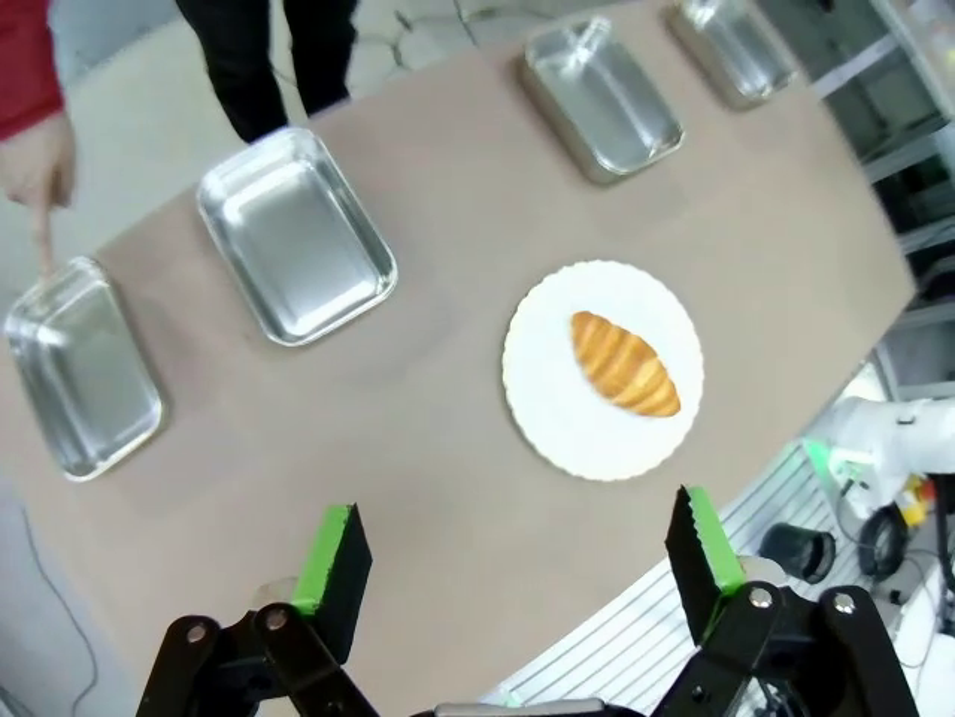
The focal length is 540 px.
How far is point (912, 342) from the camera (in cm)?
183.4
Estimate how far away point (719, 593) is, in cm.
9.5
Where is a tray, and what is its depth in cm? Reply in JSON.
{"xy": [303, 250], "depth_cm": 49.2}
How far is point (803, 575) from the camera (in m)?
0.649
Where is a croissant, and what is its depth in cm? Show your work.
Position in the image: (621, 365)
Edge pixels: (598, 391), (645, 343)
Size in pixels = √((645 - 598)² + (391 - 343)²) = 67 px
True size ≈ 6.6 cm
Distance from the camera = focal length × true size / size in pixels = 540 × 6.6 / 67 = 53.2 cm
